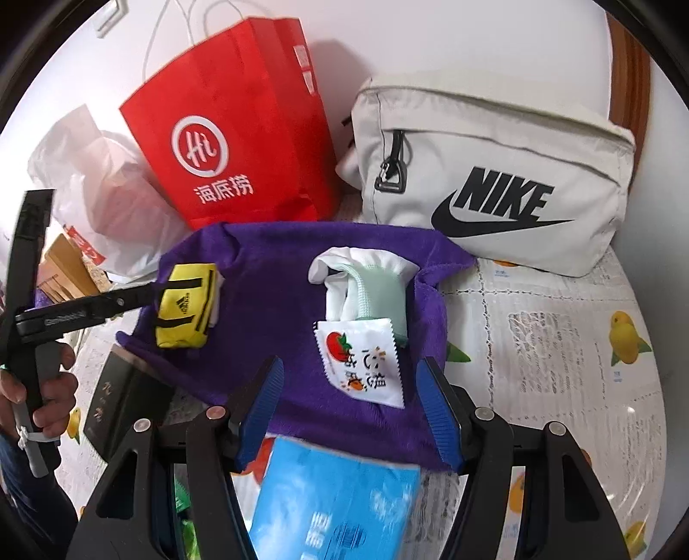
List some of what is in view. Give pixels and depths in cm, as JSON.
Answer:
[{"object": "red paper bag", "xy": [224, 142], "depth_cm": 22.8}, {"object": "pale Nike bag", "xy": [495, 181], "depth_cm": 19.3}, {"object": "purple cloth", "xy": [267, 302], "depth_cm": 27.3}, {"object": "sachet", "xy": [362, 362], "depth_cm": 17.2}]

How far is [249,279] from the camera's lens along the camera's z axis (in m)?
0.30

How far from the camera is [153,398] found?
0.647 ft

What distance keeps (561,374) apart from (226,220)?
1.398ft

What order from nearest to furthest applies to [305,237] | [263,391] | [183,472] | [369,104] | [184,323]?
[263,391] → [183,472] → [369,104] → [184,323] → [305,237]

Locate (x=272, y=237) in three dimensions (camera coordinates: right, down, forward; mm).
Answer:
(-96, -69, 313)

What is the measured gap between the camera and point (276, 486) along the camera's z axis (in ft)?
0.39

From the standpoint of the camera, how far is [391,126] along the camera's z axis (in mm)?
220

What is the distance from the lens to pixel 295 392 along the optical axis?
0.21 meters

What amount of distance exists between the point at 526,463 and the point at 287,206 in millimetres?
310

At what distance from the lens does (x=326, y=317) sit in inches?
9.71

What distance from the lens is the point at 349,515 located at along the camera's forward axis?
0.333 feet

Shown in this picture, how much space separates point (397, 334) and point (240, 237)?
0.24 m

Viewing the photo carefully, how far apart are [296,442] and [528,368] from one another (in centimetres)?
18.9

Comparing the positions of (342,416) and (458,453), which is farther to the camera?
(342,416)

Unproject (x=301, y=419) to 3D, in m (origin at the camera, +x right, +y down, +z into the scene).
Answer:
(-0.036, 0.093, 0.177)

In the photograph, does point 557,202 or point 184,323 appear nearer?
point 557,202

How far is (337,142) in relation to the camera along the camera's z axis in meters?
0.33
